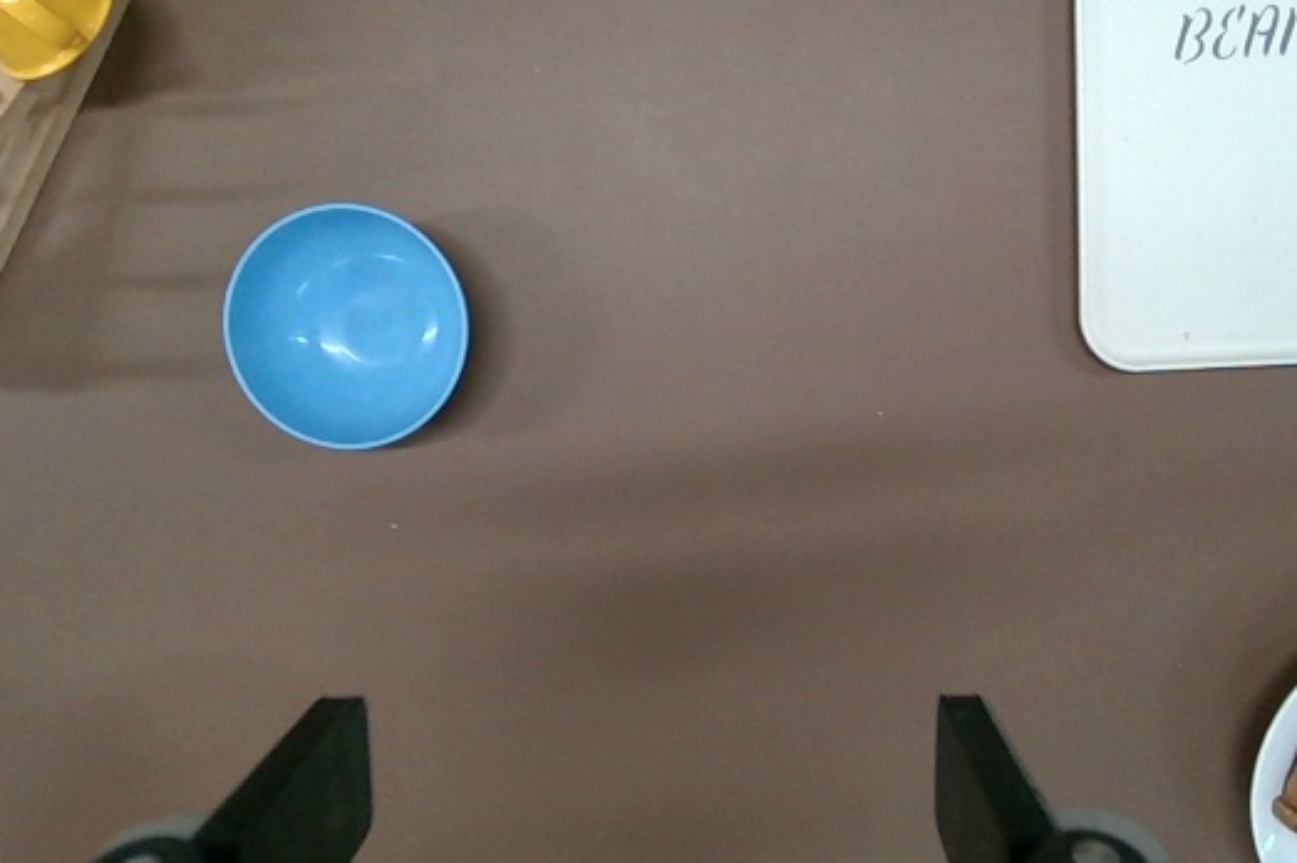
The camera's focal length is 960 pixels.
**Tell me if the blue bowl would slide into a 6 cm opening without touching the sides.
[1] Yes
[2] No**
2

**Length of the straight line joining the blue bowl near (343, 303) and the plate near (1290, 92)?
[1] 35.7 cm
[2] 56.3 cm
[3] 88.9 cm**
2

